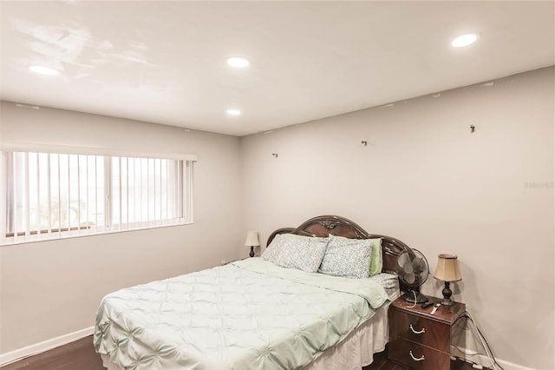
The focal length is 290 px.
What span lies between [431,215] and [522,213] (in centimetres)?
67

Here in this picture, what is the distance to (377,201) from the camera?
3160 mm

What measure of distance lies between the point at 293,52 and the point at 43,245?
302 centimetres

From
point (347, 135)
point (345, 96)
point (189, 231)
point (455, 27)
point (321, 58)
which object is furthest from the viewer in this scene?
point (189, 231)

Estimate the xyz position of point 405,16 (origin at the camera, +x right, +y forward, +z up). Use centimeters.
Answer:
(65, 147, 85)

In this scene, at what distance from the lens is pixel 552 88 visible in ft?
7.18

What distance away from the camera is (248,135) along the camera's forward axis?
4637mm

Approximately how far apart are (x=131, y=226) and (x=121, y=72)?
6.90 feet

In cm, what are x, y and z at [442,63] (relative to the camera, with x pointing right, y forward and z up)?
(117, 206, 86)

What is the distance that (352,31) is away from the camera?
5.26 ft

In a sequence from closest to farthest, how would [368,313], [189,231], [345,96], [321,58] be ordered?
1. [321,58]
2. [368,313]
3. [345,96]
4. [189,231]

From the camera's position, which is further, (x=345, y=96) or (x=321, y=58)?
(x=345, y=96)

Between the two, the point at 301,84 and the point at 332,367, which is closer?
the point at 332,367

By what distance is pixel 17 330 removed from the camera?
9.00 ft

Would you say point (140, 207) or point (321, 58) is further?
point (140, 207)

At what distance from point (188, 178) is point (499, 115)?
140 inches

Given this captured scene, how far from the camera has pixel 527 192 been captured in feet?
7.47

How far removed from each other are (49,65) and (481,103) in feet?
11.0

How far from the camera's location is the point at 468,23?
154cm

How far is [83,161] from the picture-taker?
125 inches

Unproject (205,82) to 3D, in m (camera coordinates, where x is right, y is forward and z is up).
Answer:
(-0.58, 2.34, 0.82)

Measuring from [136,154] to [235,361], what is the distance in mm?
2836

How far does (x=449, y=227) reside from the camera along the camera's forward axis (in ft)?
8.73
